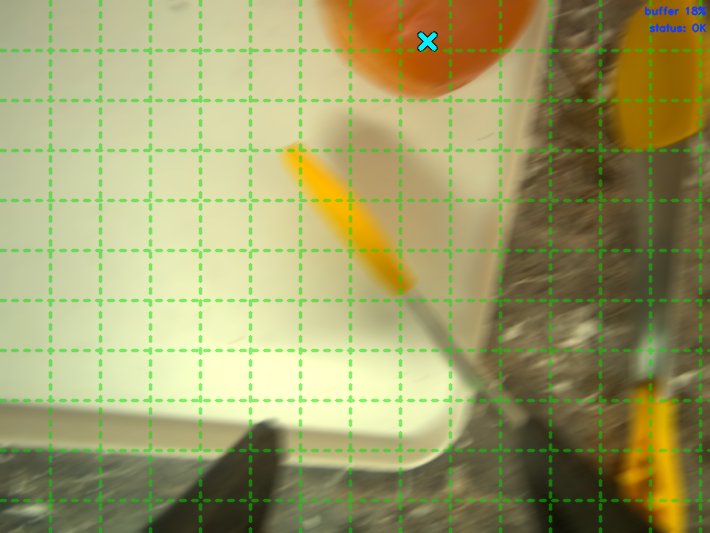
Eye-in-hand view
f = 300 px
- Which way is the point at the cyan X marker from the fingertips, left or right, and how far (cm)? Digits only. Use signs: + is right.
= 0.9
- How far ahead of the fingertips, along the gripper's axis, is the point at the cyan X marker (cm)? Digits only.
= 7.4
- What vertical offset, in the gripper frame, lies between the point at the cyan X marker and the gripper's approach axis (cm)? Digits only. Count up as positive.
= 10.8
